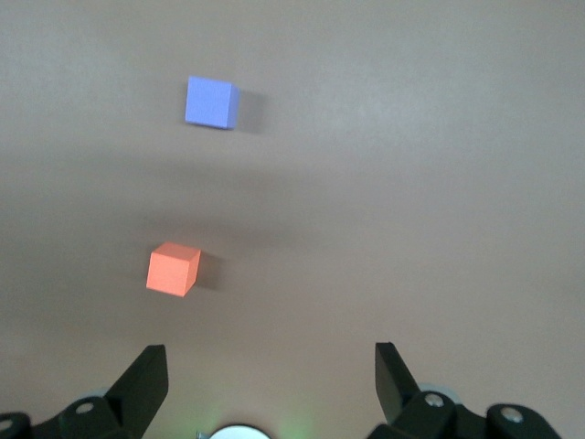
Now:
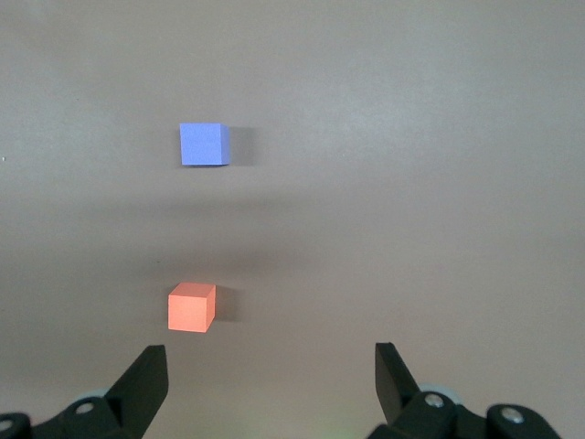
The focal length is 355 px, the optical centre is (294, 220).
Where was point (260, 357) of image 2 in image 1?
[235, 329]
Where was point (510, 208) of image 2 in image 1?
[511, 223]
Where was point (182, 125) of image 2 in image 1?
[191, 79]
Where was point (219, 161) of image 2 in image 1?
[225, 123]
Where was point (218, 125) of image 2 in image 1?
[228, 86]
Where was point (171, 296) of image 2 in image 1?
[153, 255]
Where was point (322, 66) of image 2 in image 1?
[347, 41]
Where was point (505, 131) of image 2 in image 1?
[522, 143]
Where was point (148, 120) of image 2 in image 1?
[156, 67]
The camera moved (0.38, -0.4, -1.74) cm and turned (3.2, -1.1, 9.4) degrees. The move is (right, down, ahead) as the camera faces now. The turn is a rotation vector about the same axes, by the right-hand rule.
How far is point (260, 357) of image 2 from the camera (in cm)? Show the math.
In image 1: (235, 329)
Lens distortion: small
Without the rotation = (235, 329) rotated by (-3.2, 1.1, -9.4) degrees = (261, 359)
Disparity in y = 359 - 357 = 2 px, too small to triangulate
Depth: about 64.5 cm
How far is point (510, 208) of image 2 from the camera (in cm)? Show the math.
In image 1: (511, 223)
Lens distortion: small
Without the rotation = (511, 223) rotated by (-3.2, 1.1, -9.4) degrees = (519, 206)
Disparity in x = 519 - 510 = 9 px, too small to triangulate
Depth: about 57.9 cm
